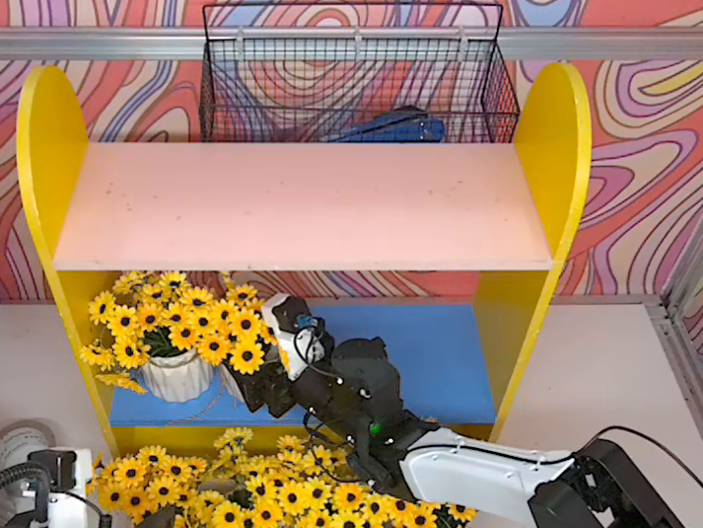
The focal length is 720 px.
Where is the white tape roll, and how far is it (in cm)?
(12, 442), 102.0 cm
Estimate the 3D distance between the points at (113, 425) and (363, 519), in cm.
33.6
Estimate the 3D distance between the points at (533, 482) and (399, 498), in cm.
18.1
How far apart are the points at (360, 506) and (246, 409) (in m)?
0.175
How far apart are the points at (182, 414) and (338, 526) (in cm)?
24.5
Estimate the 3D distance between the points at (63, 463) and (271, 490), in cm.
31.1
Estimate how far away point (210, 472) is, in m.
0.871
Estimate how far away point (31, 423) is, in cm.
103.6
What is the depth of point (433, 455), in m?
0.689
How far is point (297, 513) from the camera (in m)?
0.817
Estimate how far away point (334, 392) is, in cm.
73.3
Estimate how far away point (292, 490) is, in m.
0.822
